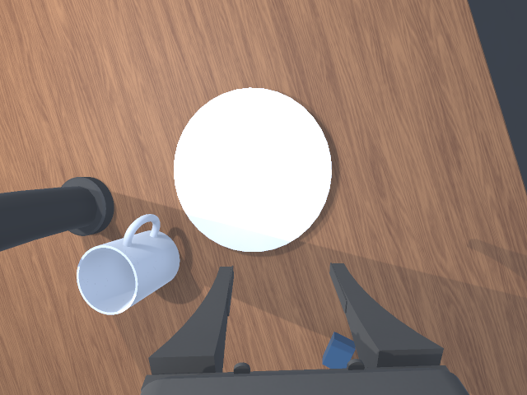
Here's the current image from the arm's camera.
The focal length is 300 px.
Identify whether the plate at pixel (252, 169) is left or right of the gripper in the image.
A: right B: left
B

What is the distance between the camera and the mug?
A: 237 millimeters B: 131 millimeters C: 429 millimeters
C

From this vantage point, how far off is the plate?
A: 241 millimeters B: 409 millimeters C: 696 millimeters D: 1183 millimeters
B

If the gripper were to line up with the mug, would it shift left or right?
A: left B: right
A

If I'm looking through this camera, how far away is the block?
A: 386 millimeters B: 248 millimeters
A

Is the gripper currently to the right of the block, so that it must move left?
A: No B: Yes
A

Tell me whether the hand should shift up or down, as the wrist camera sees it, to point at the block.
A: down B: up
A

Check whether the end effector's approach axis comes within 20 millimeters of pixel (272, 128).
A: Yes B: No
B

